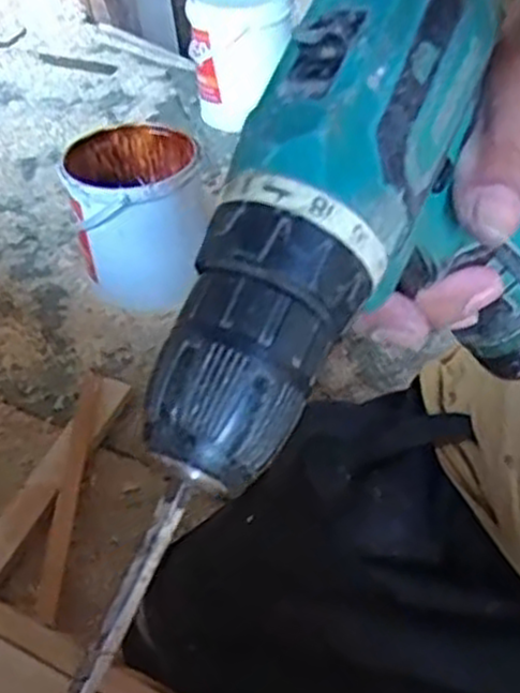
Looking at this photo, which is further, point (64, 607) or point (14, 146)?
point (14, 146)

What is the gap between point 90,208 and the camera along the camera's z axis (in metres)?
1.048

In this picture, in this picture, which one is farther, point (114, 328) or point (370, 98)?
point (114, 328)

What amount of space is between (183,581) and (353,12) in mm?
496

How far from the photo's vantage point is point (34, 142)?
1.541 meters

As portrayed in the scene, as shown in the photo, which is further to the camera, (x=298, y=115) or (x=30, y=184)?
(x=30, y=184)

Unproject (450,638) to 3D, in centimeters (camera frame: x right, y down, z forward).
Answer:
(11.8, 18.0, 48.5)

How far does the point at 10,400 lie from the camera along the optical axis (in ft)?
3.367

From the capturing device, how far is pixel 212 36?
4.698 ft

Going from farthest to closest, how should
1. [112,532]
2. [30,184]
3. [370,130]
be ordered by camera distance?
1. [30,184]
2. [112,532]
3. [370,130]

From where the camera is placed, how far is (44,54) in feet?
5.908

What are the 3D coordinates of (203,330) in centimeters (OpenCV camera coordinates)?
(-1.3, -0.3, 19.3)

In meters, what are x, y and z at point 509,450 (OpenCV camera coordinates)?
(0.133, 0.056, 0.429)

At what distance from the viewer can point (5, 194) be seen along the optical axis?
1429mm

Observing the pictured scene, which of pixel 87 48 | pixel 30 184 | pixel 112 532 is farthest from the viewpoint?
pixel 87 48

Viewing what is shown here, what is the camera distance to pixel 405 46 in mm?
211

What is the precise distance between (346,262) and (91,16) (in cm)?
183.7

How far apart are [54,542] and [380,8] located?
2.424ft

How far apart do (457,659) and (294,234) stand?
1.224 feet

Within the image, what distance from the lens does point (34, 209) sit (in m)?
1.378

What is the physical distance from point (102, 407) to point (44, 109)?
87.1 cm

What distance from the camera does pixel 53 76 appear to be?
172.3cm

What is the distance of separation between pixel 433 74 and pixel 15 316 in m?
1.021
